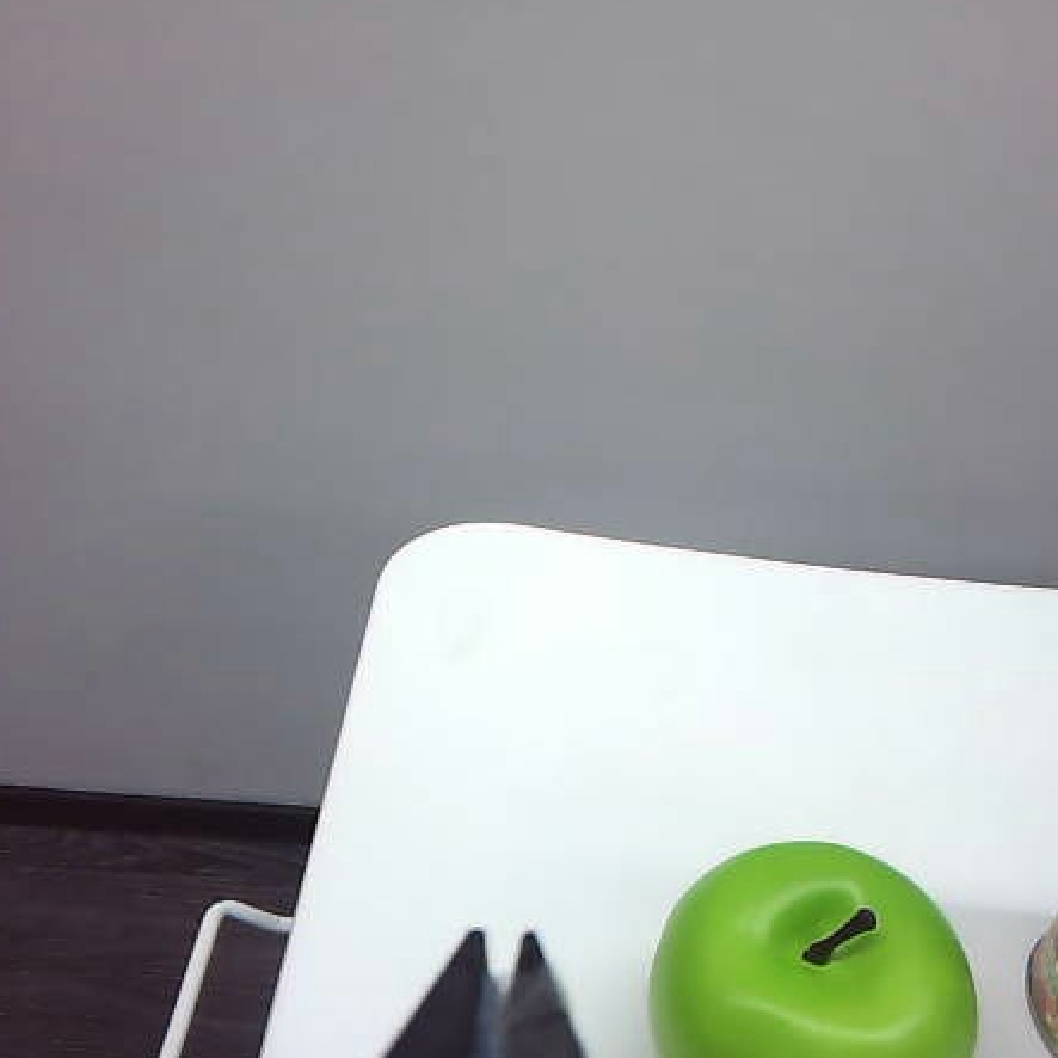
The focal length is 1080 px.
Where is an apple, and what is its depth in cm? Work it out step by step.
Location: (813, 989)
Opposite edges: (653, 975), (970, 975)
Span in the image = 970 - 653 = 317 px
Physical span ≈ 7.6 cm
Depth = focal length * physical span / span in the image = 1080 * 7.6 / 317 = 25.9 cm
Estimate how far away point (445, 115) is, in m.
0.69
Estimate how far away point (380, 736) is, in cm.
38.2
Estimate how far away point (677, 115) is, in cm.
68.7
